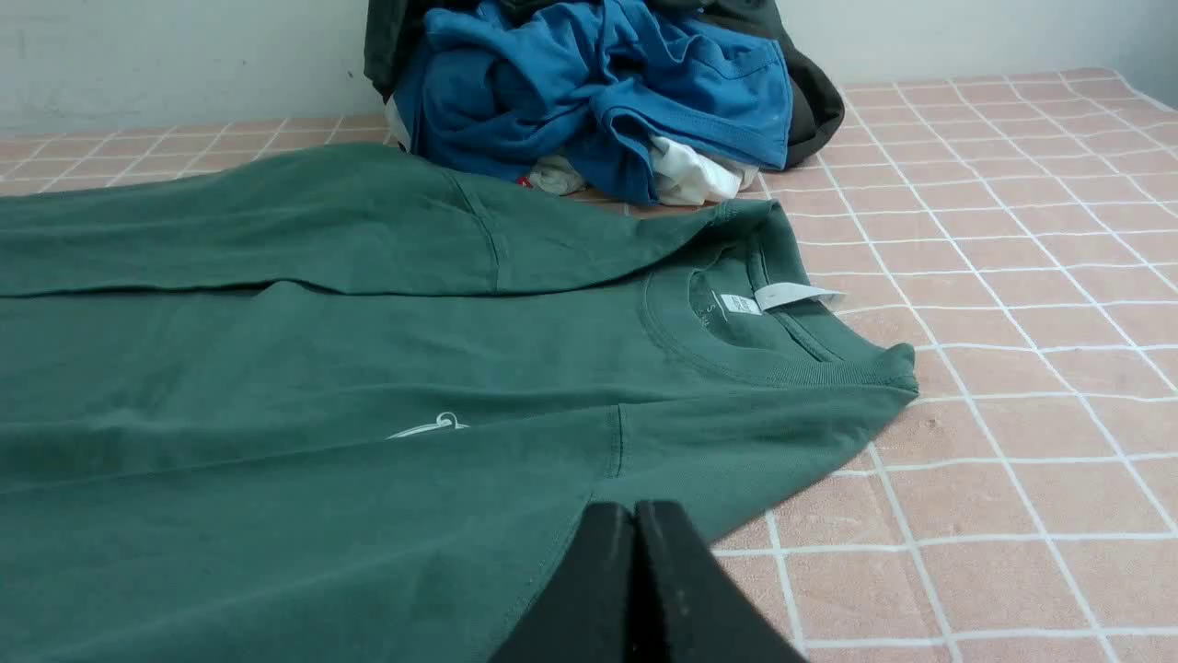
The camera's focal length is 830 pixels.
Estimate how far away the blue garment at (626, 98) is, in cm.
53.0
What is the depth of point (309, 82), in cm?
70.8
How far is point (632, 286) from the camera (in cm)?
45.2
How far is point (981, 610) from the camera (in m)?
0.273
